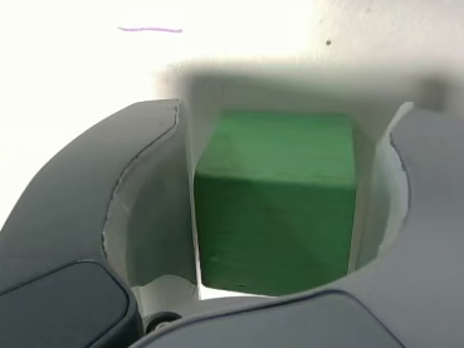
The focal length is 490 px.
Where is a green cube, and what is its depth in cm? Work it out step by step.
Location: (278, 200)
Opposite edges: (195, 198), (355, 207)
Size in pixels = sqrt((355 - 195)^2 + (207 - 198)^2) = 160 px
True size ≈ 4.0 cm
Distance = focal length * true size / size in pixels = 490 * 4.0 / 160 = 12.2 cm
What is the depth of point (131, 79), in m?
0.161
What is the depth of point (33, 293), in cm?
7.1
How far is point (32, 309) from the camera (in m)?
0.069
